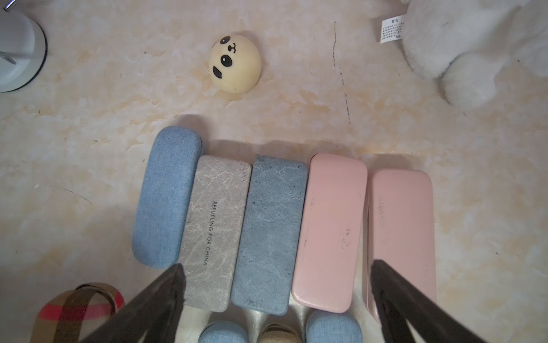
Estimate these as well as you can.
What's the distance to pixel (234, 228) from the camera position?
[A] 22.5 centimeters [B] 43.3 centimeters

[A]

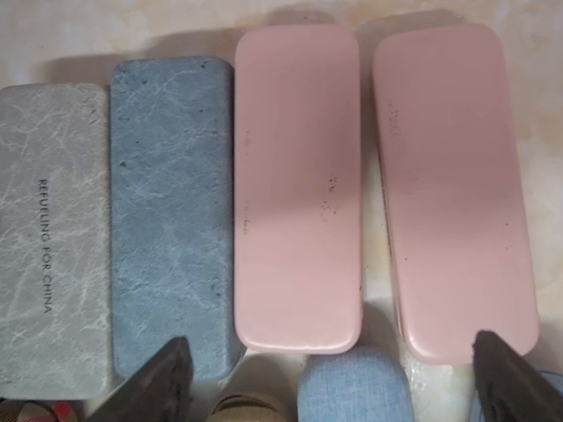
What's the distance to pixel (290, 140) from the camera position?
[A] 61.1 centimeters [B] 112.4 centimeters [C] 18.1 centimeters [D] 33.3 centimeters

[C]

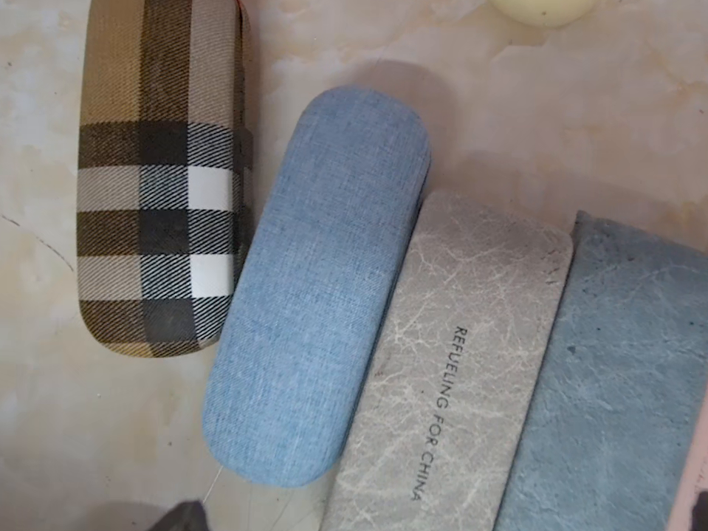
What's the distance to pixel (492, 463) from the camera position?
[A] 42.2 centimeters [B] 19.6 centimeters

[B]

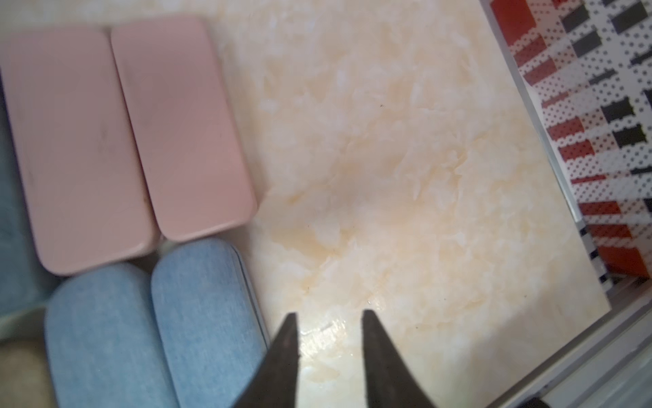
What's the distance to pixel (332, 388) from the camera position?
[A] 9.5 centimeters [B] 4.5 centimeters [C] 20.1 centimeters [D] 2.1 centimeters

[C]

